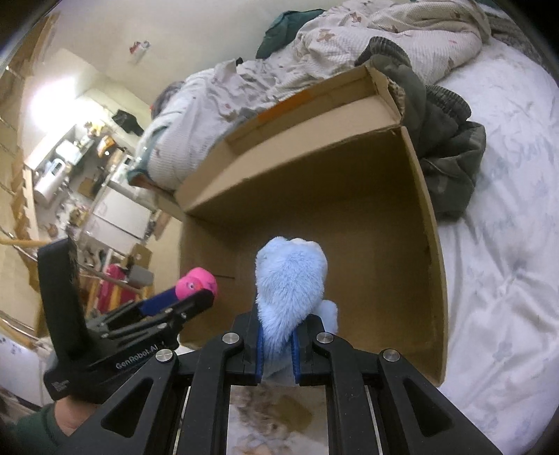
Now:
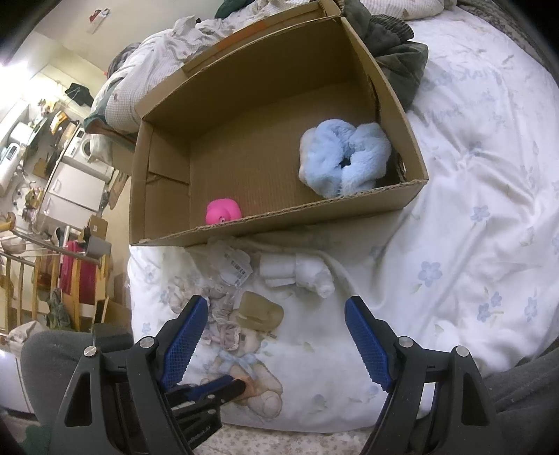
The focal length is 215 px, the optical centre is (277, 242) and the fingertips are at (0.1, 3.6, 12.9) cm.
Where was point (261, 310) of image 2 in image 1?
[293, 414]
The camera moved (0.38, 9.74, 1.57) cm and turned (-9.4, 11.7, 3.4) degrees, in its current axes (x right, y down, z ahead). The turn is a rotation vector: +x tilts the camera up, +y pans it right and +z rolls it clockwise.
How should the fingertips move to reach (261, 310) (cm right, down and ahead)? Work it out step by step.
In image 1: (293, 414)
Lens distortion: too large to triangulate
Depth by eye ≈ 21.5 cm
Right of the camera ≈ -1.7 cm
Down from the camera ≈ 7.0 cm
From the fingertips = (right, down, depth) − fingertips = (-1.7, 7.0, 21.5) − (0.1, 3.6, 12.9) = (-1.8, 3.4, 8.6) cm
If I closed now, would that point be between the fingertips? no
